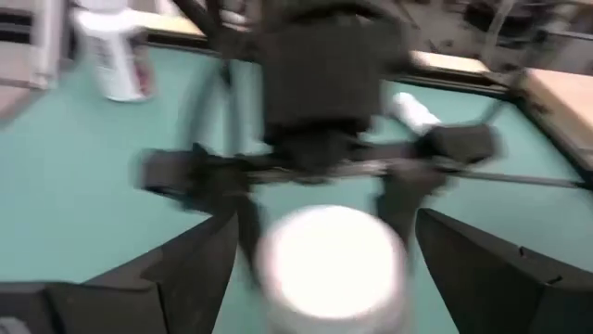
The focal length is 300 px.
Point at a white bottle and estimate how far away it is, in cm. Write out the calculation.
Location: (112, 33)
Edges: (91, 57), (145, 36)
Size in the image = sqrt((145 - 91)^2 + (57 - 36)^2) = 58 px
Actual size ≈ 6.5 cm
Depth = focal length * actual size / size in the image = 300 * 6.5 / 58 = 33.6 cm
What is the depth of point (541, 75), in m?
0.265
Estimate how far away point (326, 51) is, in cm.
10.8
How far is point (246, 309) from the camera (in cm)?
23.1
